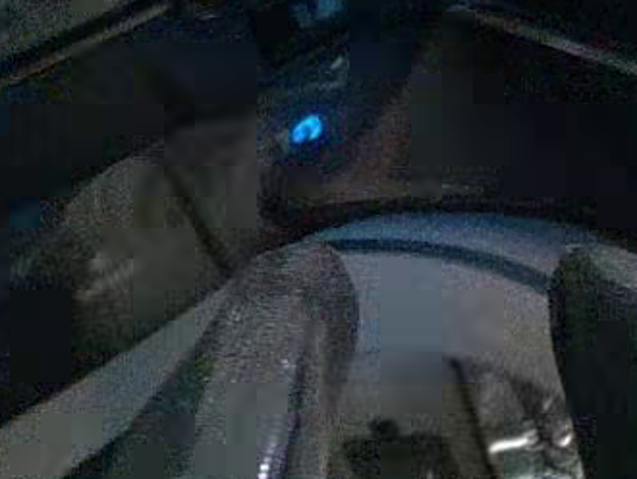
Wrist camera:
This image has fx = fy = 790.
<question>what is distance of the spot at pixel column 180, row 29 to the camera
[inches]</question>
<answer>The camera is 11.9 in from the spot at pixel column 180, row 29.</answer>
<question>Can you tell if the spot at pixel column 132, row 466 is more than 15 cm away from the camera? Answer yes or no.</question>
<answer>no</answer>
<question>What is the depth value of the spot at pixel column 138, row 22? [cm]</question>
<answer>Close to 29.6 cm.</answer>
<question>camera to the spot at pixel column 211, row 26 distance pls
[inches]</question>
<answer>Its depth is about 12.1 in.</answer>
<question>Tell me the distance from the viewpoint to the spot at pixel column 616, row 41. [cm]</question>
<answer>Around 28.9 cm.</answer>
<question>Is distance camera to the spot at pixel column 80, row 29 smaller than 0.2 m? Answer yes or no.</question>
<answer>no</answer>
